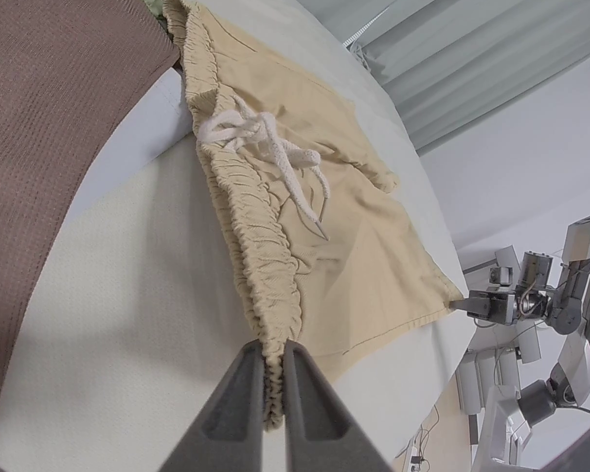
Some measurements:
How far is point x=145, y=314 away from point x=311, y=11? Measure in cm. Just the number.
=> 140.5
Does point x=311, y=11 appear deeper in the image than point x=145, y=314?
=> Yep.
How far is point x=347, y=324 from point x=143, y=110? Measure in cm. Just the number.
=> 23.9
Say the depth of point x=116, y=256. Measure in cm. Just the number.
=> 11.3
